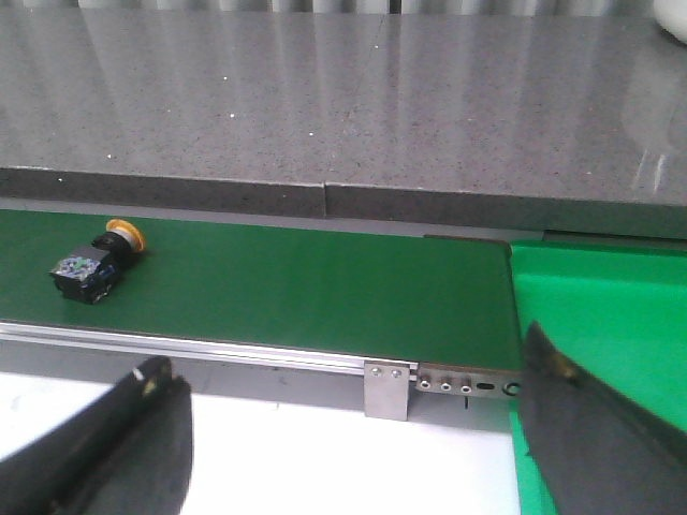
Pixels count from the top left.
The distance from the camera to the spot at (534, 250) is 54.1 cm.
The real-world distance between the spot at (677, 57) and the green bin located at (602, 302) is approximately 50.2 cm.
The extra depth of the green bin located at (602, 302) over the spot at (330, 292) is 7.9 cm.
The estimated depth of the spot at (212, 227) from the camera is 51.4 cm.
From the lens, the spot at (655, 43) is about 85.1 cm away.
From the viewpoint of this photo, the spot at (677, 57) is 79.8 cm away.
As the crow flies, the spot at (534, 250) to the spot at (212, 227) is 32.4 cm.
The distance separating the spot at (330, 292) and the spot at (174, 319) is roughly 12.7 cm.
